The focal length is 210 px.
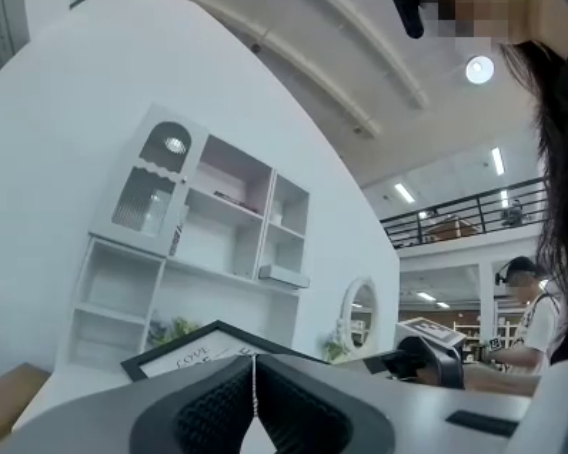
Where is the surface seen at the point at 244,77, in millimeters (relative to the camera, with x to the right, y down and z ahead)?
(-298, -1319, 1710)

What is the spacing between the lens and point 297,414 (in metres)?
0.069

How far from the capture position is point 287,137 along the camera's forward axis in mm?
1801

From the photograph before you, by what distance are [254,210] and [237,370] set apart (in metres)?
1.106

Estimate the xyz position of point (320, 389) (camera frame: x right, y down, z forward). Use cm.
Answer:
(1.6, 6.0, 6.9)

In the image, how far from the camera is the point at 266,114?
5.651ft

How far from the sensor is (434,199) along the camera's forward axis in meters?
5.759

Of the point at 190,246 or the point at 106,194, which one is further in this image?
the point at 190,246

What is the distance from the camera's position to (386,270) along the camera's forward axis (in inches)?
90.72

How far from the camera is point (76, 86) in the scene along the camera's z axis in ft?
2.721

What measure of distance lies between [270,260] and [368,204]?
1.542 m

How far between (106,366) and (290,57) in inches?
230.03

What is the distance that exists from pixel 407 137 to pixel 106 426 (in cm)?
671.4

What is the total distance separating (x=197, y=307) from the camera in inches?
38.97

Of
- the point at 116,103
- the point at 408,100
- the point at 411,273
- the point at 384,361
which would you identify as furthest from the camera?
the point at 408,100

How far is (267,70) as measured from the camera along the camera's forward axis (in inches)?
77.21

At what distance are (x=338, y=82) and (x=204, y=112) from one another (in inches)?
195.57

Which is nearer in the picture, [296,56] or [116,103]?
[116,103]

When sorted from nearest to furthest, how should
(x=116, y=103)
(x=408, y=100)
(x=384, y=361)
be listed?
(x=384, y=361) → (x=116, y=103) → (x=408, y=100)

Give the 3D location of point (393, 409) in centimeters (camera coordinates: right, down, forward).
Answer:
(3.9, 5.8, 5.5)

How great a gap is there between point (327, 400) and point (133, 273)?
3.471 feet

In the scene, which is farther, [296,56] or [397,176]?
[397,176]

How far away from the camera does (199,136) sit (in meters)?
0.959
